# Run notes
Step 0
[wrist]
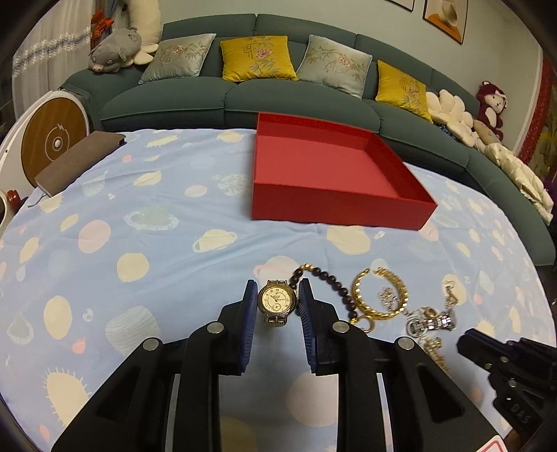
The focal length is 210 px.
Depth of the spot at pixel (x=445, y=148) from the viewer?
Approximately 85.9 cm
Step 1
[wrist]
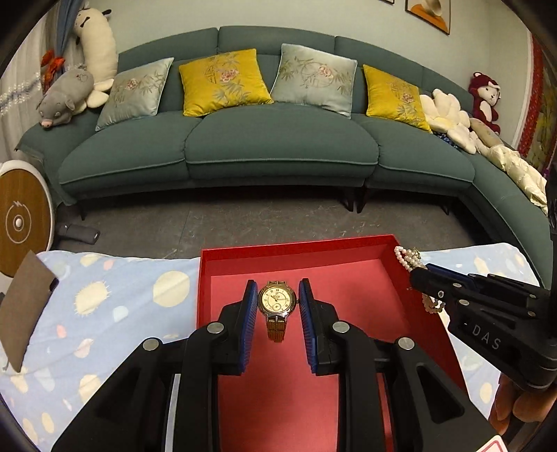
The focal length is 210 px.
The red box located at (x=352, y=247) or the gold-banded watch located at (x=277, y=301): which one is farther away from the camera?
The red box
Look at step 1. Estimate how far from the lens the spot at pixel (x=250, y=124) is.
Approximately 70.5 cm
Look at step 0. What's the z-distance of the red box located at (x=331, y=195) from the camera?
Approximately 21.2 cm
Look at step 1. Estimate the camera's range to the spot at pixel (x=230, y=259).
Approximately 23.6 cm
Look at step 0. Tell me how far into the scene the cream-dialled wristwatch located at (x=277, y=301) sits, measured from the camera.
Approximately 11.8 cm
